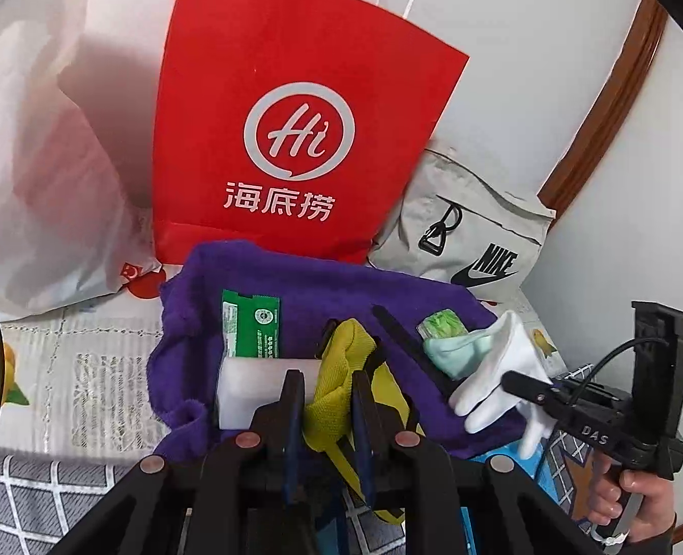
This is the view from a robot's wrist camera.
Question: Find the depth of pixel (176, 62). [centimetres]
Answer: The depth at pixel (176, 62) is 15.5 cm.

Question: Find the depth of pixel (168, 108). [centimetres]
Answer: The depth at pixel (168, 108) is 17.8 cm.

Question: Find the depth of pixel (415, 144). [centimetres]
Answer: The depth at pixel (415, 144) is 25.4 cm.

Question: Find the depth of pixel (332, 402). [centimetres]
Answer: The depth at pixel (332, 402) is 10.5 cm.

Question: Find the depth of pixel (474, 90). [centimetres]
Answer: The depth at pixel (474, 90) is 38.0 cm.

Question: Find the depth of pixel (202, 343). [centimetres]
Answer: The depth at pixel (202, 343) is 22.5 cm.

Question: Estimate how far from the lens pixel (77, 293) is. [centimetres]
Answer: From where the picture was taken, pixel (77, 293) is about 18.3 cm away.

Question: Please compute the straight-line distance between pixel (332, 402) and pixel (474, 90). [centimetres]
Answer: The segment joining pixel (332, 402) and pixel (474, 90) has a length of 47.6 cm.

